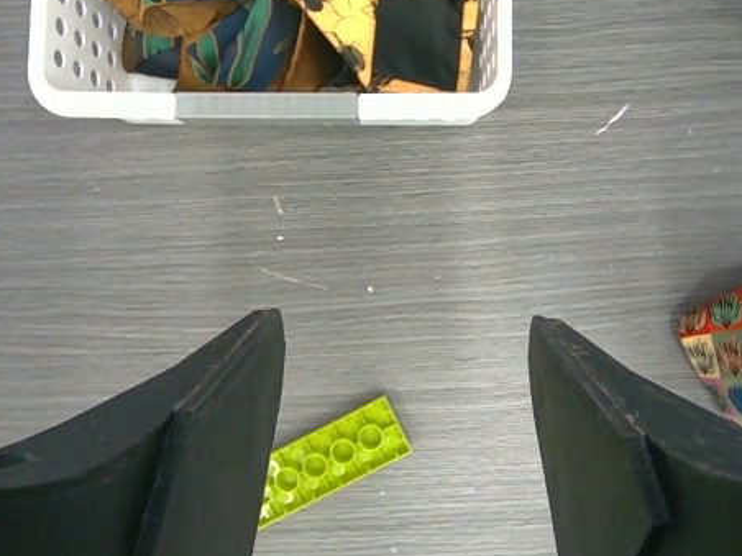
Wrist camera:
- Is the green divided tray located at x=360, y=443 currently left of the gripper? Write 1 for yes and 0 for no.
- 1
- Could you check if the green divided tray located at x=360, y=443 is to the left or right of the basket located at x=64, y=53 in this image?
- right
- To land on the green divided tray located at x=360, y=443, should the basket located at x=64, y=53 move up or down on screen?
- down
